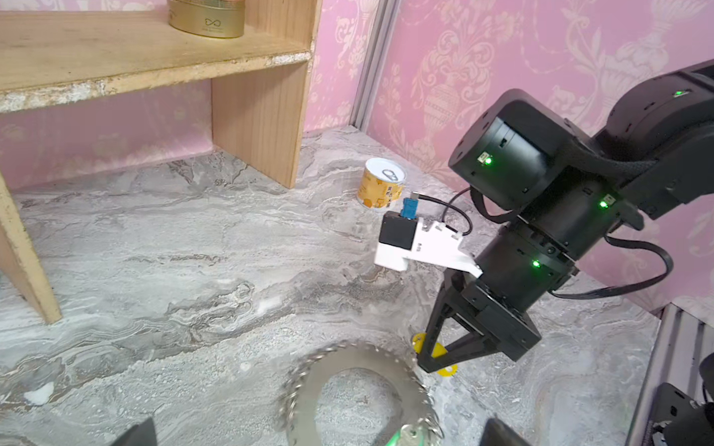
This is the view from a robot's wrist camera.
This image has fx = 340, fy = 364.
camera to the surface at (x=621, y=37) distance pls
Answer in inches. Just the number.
23.5
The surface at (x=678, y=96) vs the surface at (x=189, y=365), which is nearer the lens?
surface at (x=678, y=96)
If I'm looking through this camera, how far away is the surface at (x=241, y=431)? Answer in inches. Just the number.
11.3
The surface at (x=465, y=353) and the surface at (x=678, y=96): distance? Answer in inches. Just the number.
8.9
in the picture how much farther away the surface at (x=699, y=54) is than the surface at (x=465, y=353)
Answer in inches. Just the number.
9.1
